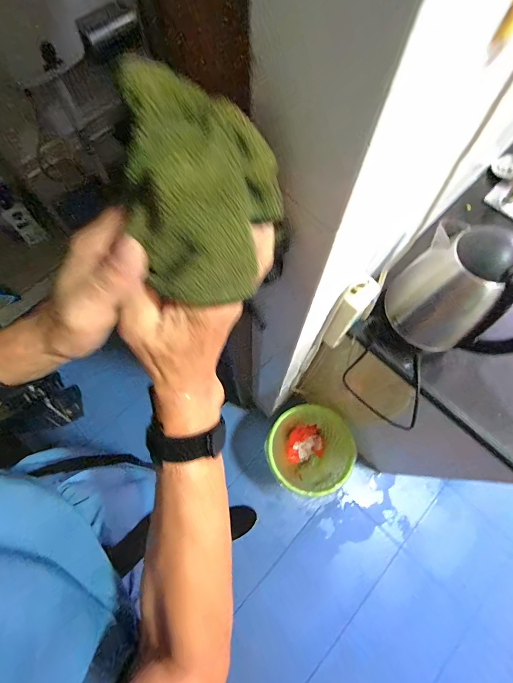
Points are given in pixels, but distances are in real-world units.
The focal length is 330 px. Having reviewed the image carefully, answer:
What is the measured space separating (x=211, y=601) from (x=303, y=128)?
0.37 meters

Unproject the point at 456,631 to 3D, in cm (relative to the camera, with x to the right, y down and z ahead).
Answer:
(73.4, 106.7, 119.8)

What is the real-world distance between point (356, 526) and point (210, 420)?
1159mm

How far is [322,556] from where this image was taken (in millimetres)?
1172

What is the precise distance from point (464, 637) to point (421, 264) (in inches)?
57.35

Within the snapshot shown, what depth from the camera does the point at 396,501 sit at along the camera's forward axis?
49.29 inches

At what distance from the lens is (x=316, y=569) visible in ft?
3.84

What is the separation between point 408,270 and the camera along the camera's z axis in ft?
1.80

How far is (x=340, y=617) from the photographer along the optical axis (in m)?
1.11

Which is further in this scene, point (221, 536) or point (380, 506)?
point (380, 506)

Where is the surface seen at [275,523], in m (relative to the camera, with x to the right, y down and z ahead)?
(0.071, 0.679, 1.213)

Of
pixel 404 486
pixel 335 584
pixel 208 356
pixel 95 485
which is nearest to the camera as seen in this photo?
pixel 208 356

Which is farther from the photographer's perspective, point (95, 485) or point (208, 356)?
point (95, 485)

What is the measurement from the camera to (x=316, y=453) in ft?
3.99

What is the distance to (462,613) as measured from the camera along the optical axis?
1.23 meters

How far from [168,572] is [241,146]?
0.993 feet

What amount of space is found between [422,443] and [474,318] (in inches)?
34.04

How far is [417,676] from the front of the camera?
1134 mm

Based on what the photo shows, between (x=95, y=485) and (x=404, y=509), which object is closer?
(x=95, y=485)

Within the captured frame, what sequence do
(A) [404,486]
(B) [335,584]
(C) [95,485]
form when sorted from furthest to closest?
(A) [404,486] → (B) [335,584] → (C) [95,485]

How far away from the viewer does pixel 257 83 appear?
0.719ft

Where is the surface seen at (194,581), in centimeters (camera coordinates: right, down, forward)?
(-4.8, 18.6, 25.2)

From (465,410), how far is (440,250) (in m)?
0.33
